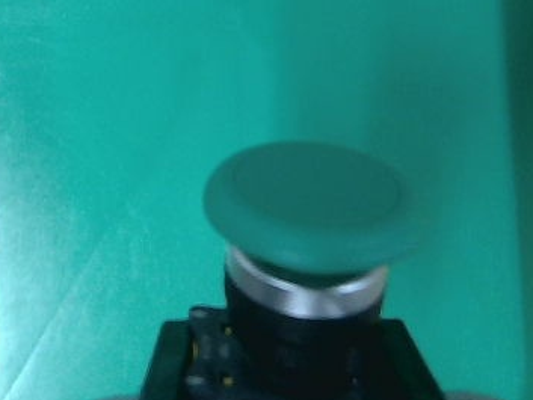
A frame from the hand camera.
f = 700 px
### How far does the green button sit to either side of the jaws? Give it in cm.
0.4 centimeters to the right.

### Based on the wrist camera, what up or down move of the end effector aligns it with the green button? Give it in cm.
4.2 centimeters up.

